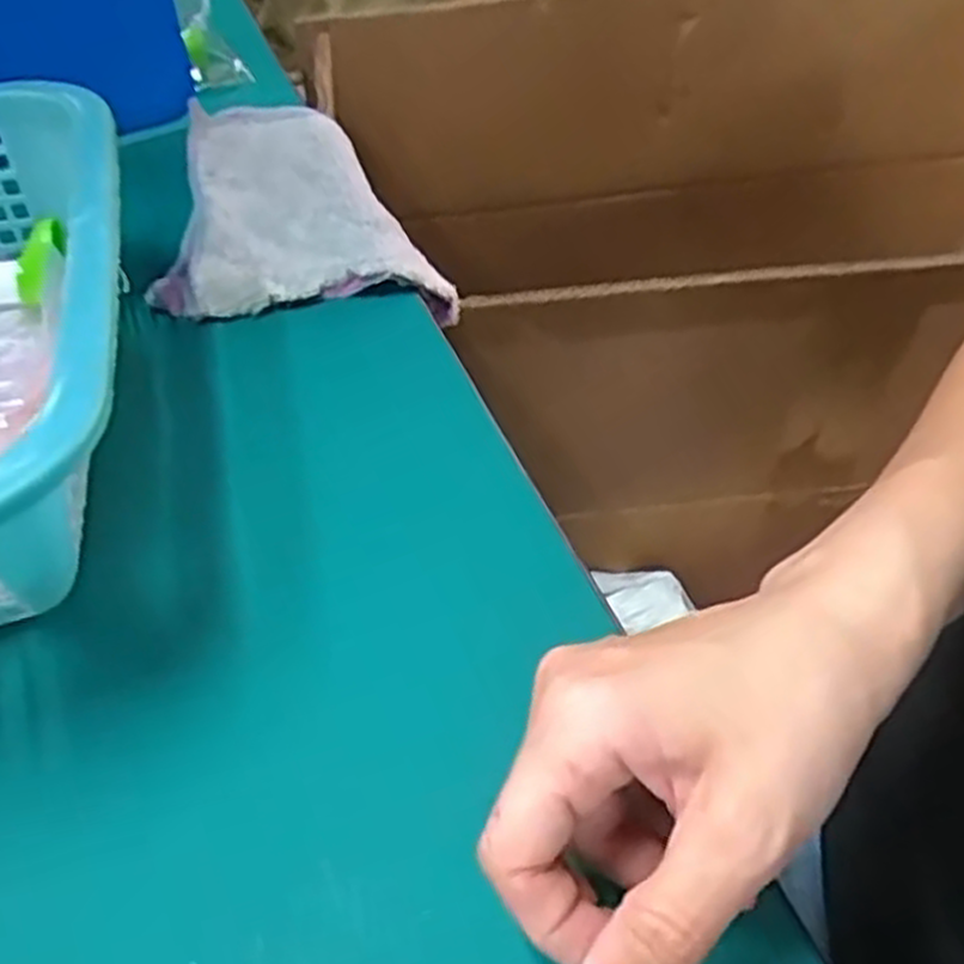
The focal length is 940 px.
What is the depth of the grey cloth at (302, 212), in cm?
49.7
